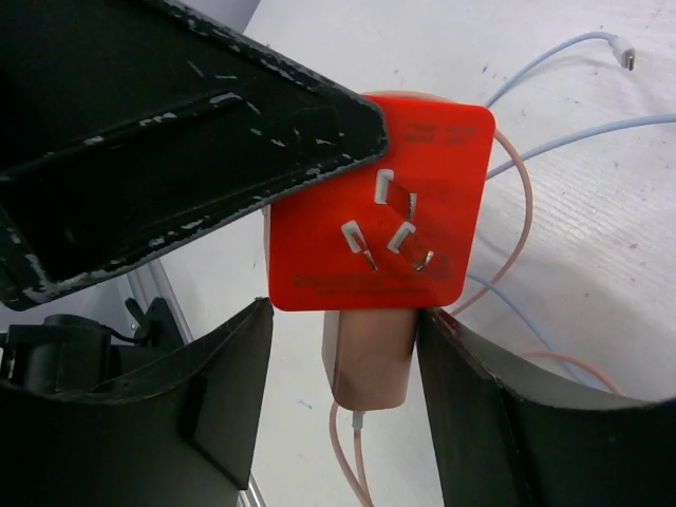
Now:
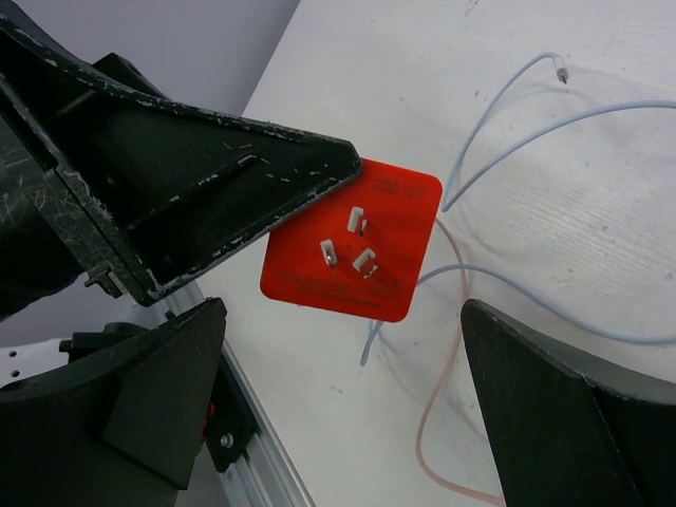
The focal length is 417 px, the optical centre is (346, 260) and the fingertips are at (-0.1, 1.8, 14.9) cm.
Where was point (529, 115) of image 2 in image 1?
[549, 99]
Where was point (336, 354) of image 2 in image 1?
[306, 364]
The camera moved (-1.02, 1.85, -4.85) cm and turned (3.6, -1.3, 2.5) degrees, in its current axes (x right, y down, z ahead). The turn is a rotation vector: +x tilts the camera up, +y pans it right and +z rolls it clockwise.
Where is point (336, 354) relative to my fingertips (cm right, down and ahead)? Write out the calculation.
Same point in image 1: (306, 364)
Lens distortion: small
Corrected for the turn = (306, 364) rotated by (-3.6, 1.3, -2.5) degrees = (320, 394)
Disparity in y = 394 - 354 = 40 px
Pixels from centre = 394 - 260 = 134 px
Depth = (focal length * move down - pixels from centre * move ahead) / disparity = (417 * 1.85 - 134 * (-4.85)) / 40 = (771.45 - (-649.9)) / 40 = 1421.35 / 40 = 35.5 cm
Right of the camera = (x - centre x) * depth / focal length = (336 - 346) * 35.5 / 417 = -0.9 cm
Down from the camera = (y - centre y) * depth / focal length = (354 - 260) * 35.5 / 417 = 8.0 cm
Offset = (right, down, depth) - fingertips = (-0.9, 8.0, 35.5) - (-0.1, 1.8, 14.9) = (-0.8, 6.2, 20.6) cm
Between the fingers? no
